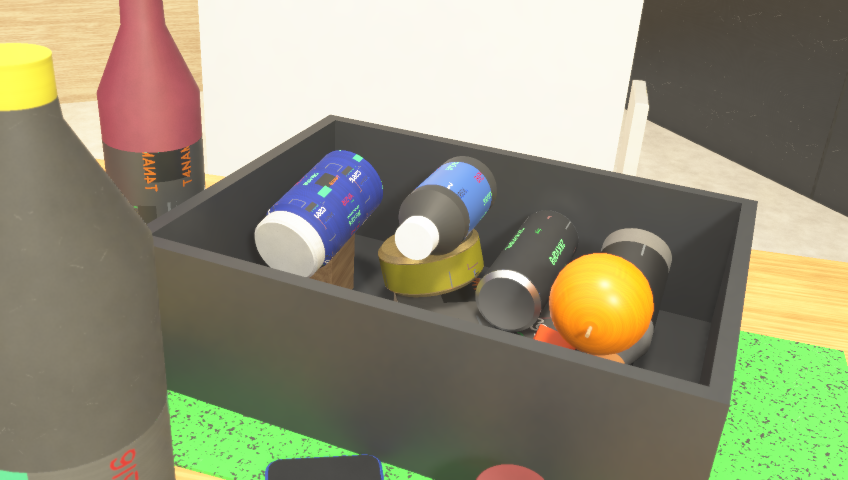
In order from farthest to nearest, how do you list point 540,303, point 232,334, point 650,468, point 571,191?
point 571,191
point 540,303
point 232,334
point 650,468

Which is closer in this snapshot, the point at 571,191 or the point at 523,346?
the point at 523,346

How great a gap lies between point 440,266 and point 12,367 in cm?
39.2

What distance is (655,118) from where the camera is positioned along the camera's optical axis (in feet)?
11.757

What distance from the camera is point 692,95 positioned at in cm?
337.8

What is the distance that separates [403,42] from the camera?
1.692 m

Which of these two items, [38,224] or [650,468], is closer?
[38,224]

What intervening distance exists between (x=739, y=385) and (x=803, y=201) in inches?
99.13

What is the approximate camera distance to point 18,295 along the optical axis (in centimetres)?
30.2

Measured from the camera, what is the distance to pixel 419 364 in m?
0.528

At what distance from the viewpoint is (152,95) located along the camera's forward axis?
0.624 meters

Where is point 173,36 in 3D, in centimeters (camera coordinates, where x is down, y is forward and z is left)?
(-82.2, 343.7, 101.1)

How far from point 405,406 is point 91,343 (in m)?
0.261

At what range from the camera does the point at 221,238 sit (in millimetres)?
675

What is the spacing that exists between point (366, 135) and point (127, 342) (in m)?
0.499

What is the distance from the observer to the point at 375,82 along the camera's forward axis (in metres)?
1.740

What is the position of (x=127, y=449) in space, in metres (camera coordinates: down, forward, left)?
(0.087, 0.355, 0.124)
